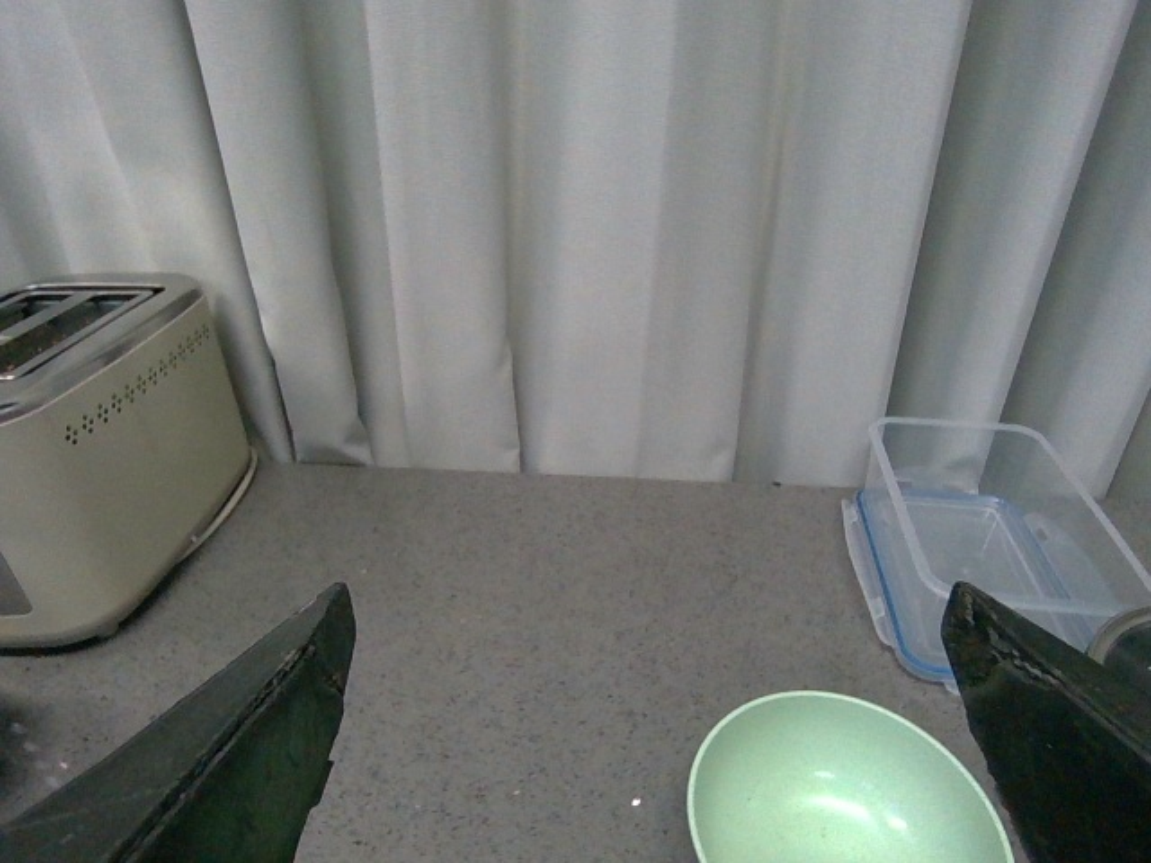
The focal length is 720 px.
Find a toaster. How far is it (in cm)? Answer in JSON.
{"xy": [126, 453], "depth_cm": 47.7}
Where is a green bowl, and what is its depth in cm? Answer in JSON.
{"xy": [804, 777], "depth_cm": 36.9}
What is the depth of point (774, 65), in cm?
48.2
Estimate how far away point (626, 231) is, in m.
0.530
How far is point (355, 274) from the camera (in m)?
0.584
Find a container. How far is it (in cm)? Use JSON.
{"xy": [964, 502], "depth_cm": 59.8}
